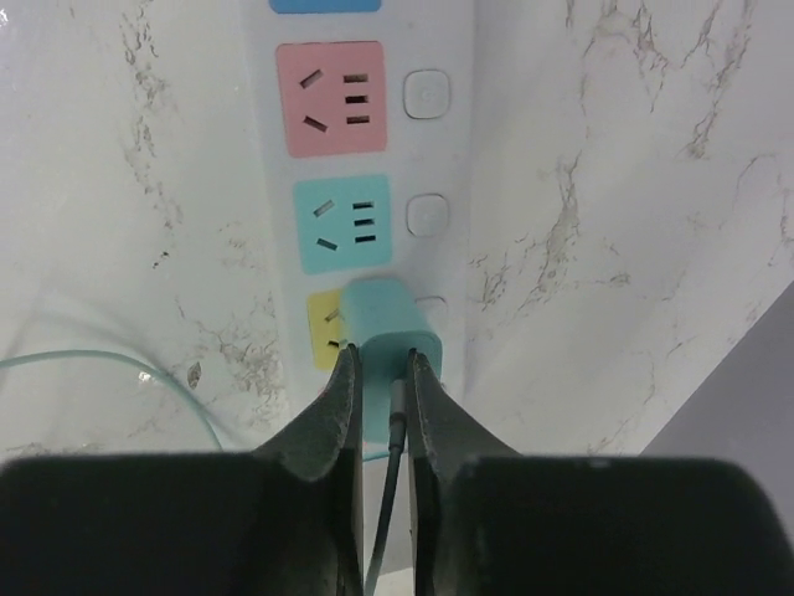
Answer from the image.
In a Cartesian frame with y pointing up over the image, would subtracting the y of the power strip from the y of the teal outlet square at (343,214) give a negative or positive number?
Answer:
negative
If you rotated this photo by 180 degrees, would the pink outlet square at (331,83) be the lower of the two, compared with the teal outlet square at (343,214)?
Answer:
yes
